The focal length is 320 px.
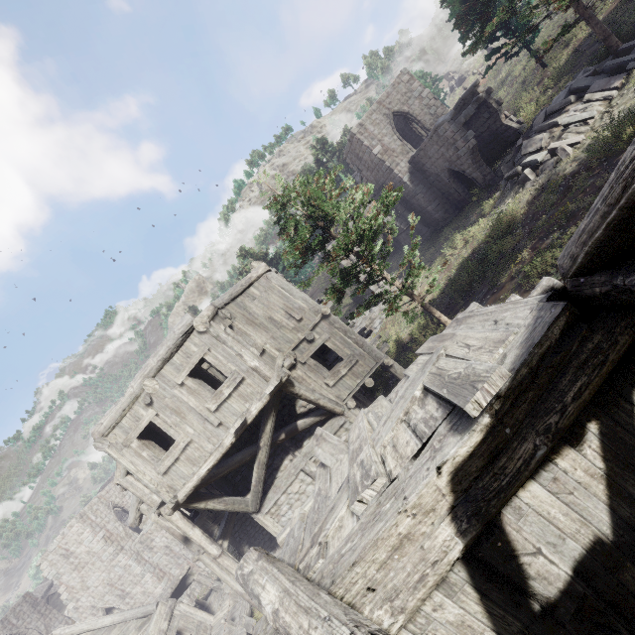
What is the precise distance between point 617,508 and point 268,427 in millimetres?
7957

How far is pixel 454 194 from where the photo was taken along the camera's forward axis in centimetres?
2248

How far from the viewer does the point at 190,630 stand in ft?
51.0

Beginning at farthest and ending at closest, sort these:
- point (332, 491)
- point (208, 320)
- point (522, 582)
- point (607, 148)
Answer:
1. point (607, 148)
2. point (208, 320)
3. point (332, 491)
4. point (522, 582)

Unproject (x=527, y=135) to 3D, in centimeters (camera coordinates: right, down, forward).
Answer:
(1073, -931, 1623)

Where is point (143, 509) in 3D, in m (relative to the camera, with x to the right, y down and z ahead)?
(-7.61, 8.39, 13.88)

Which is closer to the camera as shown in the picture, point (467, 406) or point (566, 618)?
point (467, 406)

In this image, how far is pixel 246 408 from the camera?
355 inches

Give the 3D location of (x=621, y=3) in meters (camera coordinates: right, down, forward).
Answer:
(15.85, -16.37, 16.55)

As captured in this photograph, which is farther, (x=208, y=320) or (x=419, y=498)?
(x=208, y=320)

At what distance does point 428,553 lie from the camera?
290cm

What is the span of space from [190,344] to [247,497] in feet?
20.6

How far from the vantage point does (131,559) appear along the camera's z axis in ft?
76.3

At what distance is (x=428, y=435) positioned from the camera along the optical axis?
10.6ft

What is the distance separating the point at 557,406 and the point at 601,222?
5.26 feet

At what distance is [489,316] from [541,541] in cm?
249

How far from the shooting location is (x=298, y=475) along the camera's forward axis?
447 inches

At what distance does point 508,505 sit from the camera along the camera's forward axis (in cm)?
309

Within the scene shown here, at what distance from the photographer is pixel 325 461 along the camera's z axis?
18.4ft

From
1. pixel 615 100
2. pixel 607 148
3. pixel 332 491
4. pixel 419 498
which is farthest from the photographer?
pixel 615 100

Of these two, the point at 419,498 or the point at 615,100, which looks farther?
the point at 615,100

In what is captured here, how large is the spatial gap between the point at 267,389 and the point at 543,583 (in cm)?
630

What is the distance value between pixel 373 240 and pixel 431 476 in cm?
1222
